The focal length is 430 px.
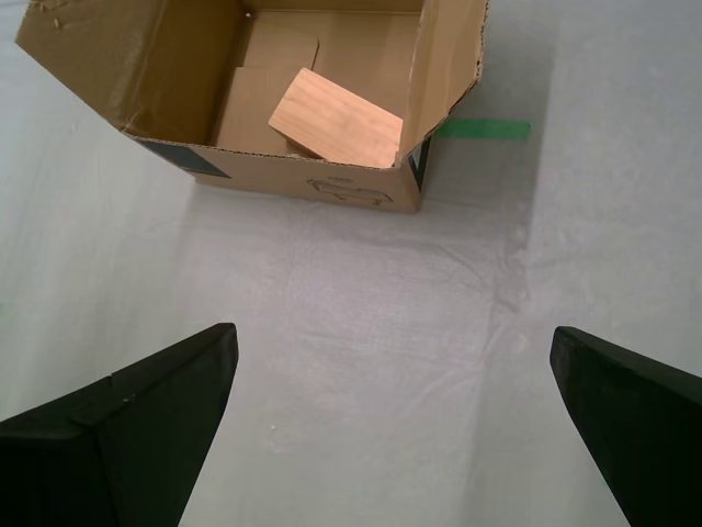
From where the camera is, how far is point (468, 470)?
32.4cm

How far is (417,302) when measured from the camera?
0.356m

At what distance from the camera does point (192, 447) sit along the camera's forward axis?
0.275 ft

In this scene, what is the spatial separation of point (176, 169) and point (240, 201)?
0.285ft

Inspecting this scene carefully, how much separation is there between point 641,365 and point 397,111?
350 millimetres

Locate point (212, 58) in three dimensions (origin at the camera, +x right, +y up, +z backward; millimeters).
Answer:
(-146, 205, -418)

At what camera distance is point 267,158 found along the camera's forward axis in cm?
31.0

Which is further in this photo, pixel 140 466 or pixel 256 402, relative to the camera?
pixel 256 402

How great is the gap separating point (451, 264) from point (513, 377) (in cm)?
10.1

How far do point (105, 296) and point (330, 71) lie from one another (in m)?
0.322

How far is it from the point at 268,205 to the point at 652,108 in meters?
0.339

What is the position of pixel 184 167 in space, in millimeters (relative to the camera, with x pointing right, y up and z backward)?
(-158, 89, -384)

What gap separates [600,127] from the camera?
1.142ft

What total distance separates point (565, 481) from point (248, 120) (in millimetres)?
416

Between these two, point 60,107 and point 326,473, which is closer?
point 326,473

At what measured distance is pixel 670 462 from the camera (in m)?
0.071

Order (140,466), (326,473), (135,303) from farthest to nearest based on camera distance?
(135,303) → (326,473) → (140,466)

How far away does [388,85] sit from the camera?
0.399 m

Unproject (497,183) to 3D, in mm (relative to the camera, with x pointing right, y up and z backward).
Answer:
(117, 69, -358)

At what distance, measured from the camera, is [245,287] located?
0.396 m

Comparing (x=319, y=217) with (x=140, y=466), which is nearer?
(x=140, y=466)

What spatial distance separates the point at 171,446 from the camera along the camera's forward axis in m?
0.076

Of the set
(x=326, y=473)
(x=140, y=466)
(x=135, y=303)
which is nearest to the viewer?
(x=140, y=466)
